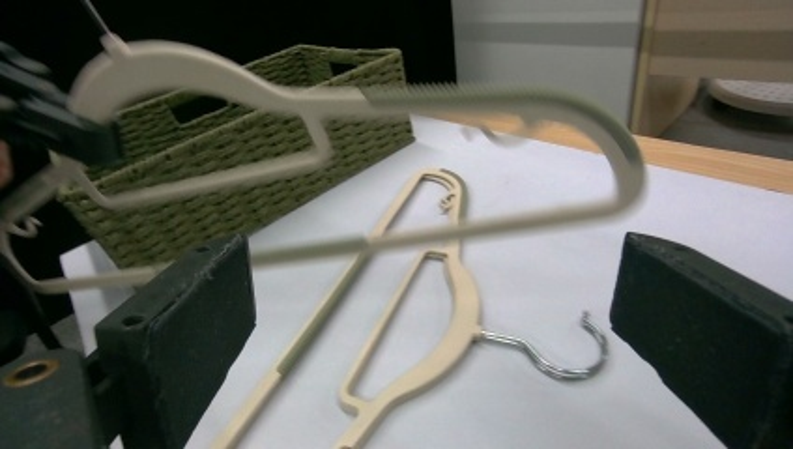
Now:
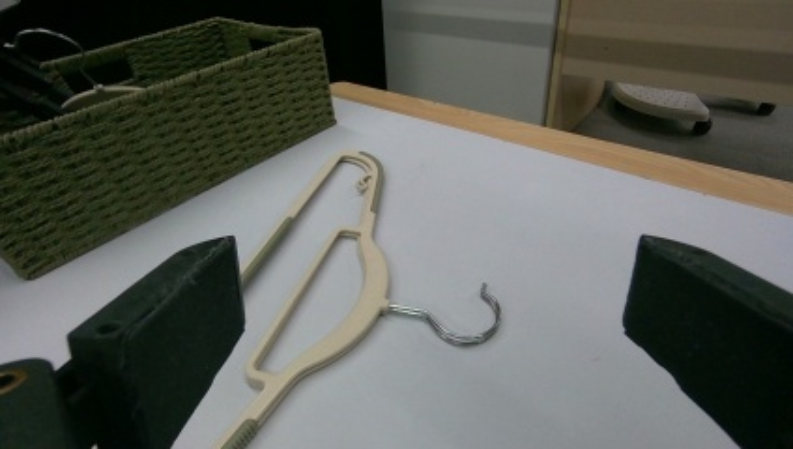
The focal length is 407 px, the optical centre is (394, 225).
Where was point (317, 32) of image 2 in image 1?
[397, 52]
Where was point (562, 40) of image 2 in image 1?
[648, 38]
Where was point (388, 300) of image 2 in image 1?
[480, 326]
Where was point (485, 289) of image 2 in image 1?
[587, 317]
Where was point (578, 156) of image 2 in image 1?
[684, 167]
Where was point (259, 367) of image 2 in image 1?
[351, 392]
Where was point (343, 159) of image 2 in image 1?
[424, 177]
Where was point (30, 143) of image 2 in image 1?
[148, 172]
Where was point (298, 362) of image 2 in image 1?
[391, 389]
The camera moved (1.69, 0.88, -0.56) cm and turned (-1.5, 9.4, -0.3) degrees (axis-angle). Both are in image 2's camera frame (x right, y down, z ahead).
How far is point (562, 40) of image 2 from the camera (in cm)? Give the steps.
In image 1: (648, 38)
Lens distortion: small
Corrected for the turn = (648, 38) rotated by (1.5, -9.4, 0.3) degrees = (566, 42)
Shift in x = 566 - 562 = 4 px, too small to triangulate
Estimated depth ≈ 135.9 cm
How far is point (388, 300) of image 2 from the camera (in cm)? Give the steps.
In image 1: (480, 326)
Lens distortion: small
Corrected for the turn = (480, 326) rotated by (1.5, -9.4, 0.3) degrees = (411, 313)
Shift in x = 411 - 388 = 23 px
Pixels from centre = 411 - 394 = 17 px
Depth = (focal length × move right - pixels from centre × move ahead) / shift = (407 × 1.69 - 17 × (-0.56)) / 23 = (687.83 - (-9.52)) / 23 = 697.35 / 23 = 30.3 cm
